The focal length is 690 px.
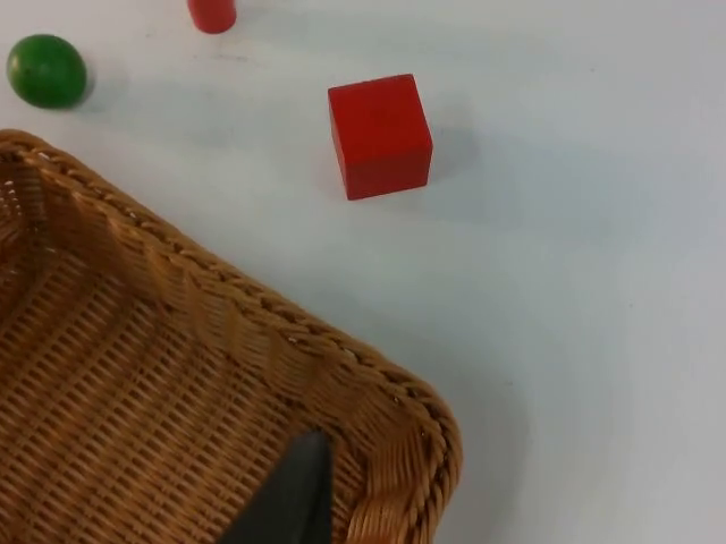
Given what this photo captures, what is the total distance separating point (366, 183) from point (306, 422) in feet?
0.45

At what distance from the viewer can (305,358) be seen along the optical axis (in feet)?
1.07

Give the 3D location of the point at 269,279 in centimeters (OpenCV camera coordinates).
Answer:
(-5.3, -0.7, 39.5)

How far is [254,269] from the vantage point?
39.7 cm

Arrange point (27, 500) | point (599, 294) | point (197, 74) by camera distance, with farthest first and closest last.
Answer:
point (197, 74)
point (599, 294)
point (27, 500)

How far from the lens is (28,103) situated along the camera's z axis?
42.1 cm

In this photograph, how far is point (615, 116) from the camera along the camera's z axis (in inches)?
17.04

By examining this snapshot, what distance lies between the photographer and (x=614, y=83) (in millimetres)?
442

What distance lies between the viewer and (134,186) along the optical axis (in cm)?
41.8

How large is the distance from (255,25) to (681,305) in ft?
1.04

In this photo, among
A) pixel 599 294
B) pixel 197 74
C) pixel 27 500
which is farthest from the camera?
pixel 197 74

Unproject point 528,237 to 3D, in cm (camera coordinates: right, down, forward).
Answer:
(9.7, -3.2, 40.4)

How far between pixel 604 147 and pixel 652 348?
12.8 centimetres

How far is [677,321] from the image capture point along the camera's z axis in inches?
15.16

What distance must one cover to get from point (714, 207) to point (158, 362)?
0.33m

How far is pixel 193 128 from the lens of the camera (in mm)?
432

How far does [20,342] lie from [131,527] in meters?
0.12

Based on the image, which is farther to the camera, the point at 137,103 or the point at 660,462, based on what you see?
the point at 137,103

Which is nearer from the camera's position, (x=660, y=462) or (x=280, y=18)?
(x=660, y=462)

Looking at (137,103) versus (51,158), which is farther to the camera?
(137,103)

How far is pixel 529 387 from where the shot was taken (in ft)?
1.22

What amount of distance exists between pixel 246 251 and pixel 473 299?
0.438ft

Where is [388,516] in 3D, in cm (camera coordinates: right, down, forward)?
(1.2, 9.7, 29.9)
